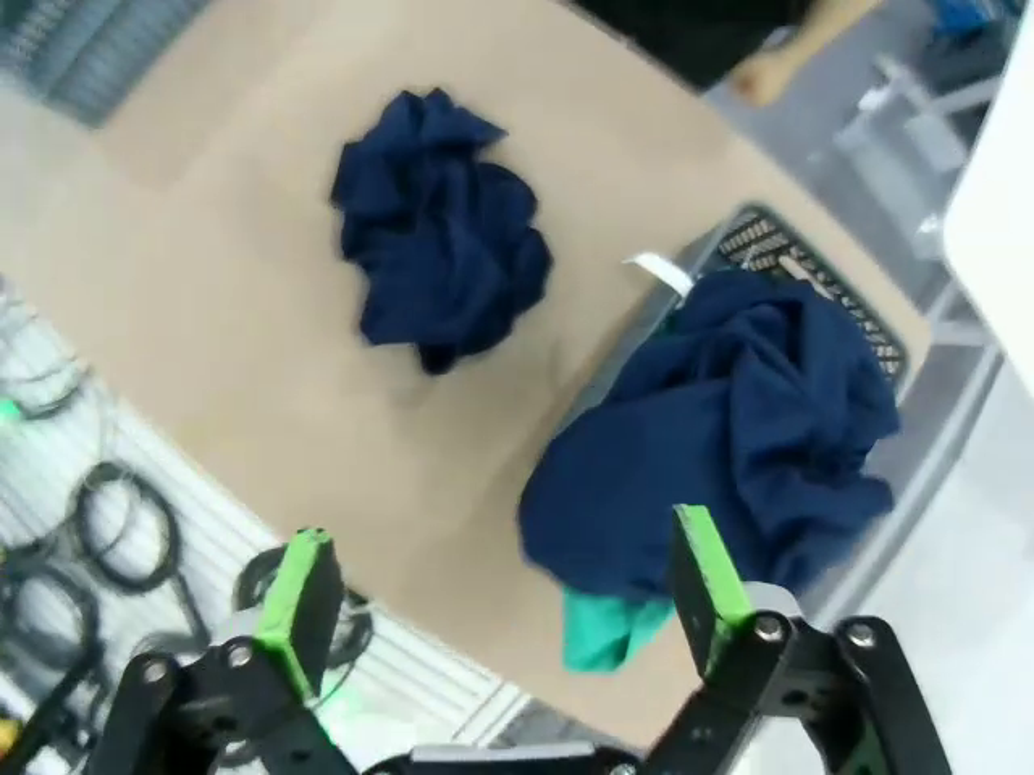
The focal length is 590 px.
(1) What's the minimum gripper opening that fits around the navy garment located at (454, 259)? In centimetres, please.
Solution: ~17.0 centimetres.
(2) which one closer to camera, the black garment located at (701, 39) or the white tag located at (663, 267)?
Solution: The white tag.
